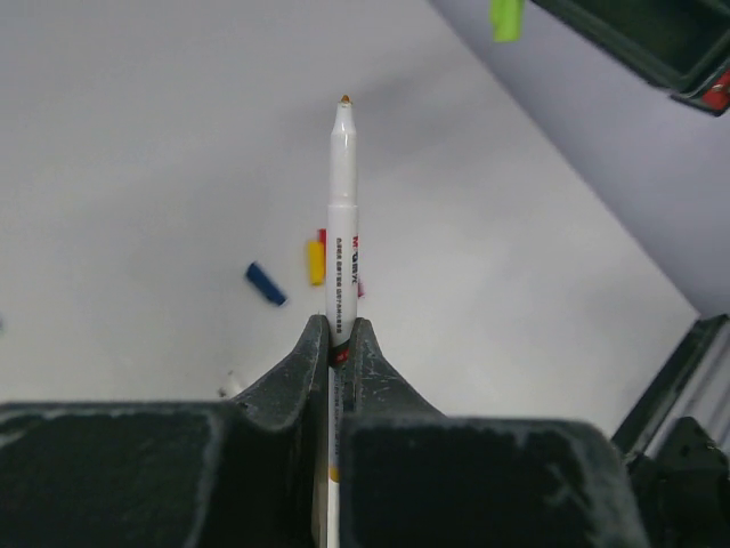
Pixel (696, 506) — depth?
Answer:
~14.9in.
From this vantage point, how far off is pixel (57, 321)?
Answer:
~12.2in.
Estimate the distance from the camera to pixel (704, 198).
Answer:
~21.1in.
What is the distance between the camera and pixel (463, 325)?
Answer:
~17.0in.
Pick the nearer of pixel (314, 169) and pixel (544, 529).
Answer:
Pixel (544, 529).
In this picture, how far from the camera is pixel (134, 115)?
Answer:
~15.8in.
Now find how far pixel (463, 325) is from pixel (57, 321).
Answer:
~13.2in.
